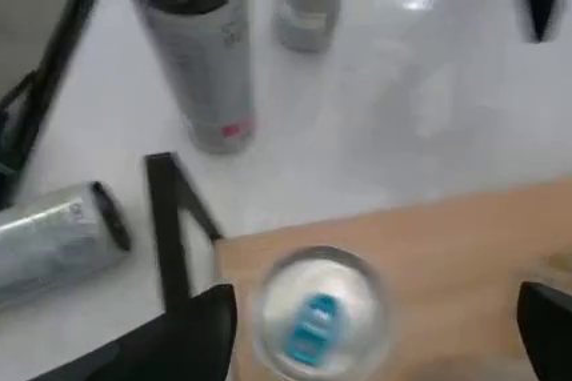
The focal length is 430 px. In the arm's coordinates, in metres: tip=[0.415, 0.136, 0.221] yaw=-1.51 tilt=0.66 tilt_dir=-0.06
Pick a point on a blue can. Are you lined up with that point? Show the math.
Blue can: at (318, 320)
Going straight down, the gripper lands at: (353, 325)
Gap right in the picture ≈ -0.013 m
Gap up in the picture ≈ 0.001 m
Picture right, in the arm's axes = (cos(yaw), sin(yaw)) = (cos(-1.51), sin(-1.51)) = (0.061, -0.998)
Picture up, in the arm's axes = (-sin(yaw), cos(yaw)) = (0.998, 0.061)
Move = gap right * picture right + gap up * picture up = -0.013 * (0.061, -0.998) + 0.001 * (0.998, 0.061) = (0.000, 0.013) m
New position = tip + move = (0.415, 0.136) + (0.000, 0.013) = (0.415, 0.149) m
Distance to move = sqrt(0.000^2 + 0.013^2) = 0.013 m
Lined up (within 0.02 m)? 0.013 < 0.02, so yes
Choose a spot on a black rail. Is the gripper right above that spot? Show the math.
Black rail: at (171, 215)
Going straight down, the gripper lands at: (353, 325)
Gap right in the picture ≈ -0.068 m
Gap up in the picture ≈ 0.039 m
Picture right, in the arm's axes = (cos(yaw), sin(yaw)) = (cos(-1.51), sin(-1.51)) = (0.061, -0.998)
Picture up, in the arm's axes = (-sin(yaw), cos(yaw)) = (0.998, 0.061)
Move = gap right * picture right + gap up * picture up = -0.068 * (0.061, -0.998) + 0.039 * (0.998, 0.061) = (0.035, 0.070) m
New position = tip + move = (0.415, 0.136) + (0.035, 0.070) = (0.450, 0.206) m
Distance to move = sqrt(0.035^2 + 0.070^2) = 0.078 m
Lined up (within 0.02 m)? 0.078 >= 0.02, so no
